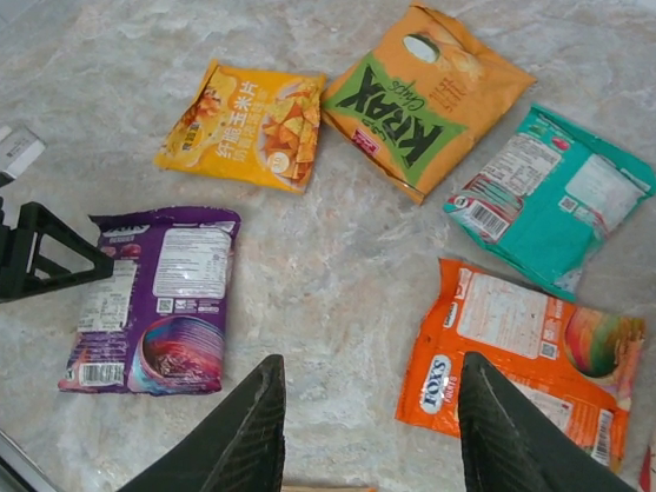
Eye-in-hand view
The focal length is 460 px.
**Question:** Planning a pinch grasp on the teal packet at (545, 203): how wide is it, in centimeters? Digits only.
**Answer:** 12

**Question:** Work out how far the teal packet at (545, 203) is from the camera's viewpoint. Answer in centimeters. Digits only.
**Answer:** 39

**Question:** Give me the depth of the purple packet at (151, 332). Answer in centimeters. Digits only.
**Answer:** 37

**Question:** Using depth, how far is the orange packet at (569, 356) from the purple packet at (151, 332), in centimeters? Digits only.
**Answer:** 33

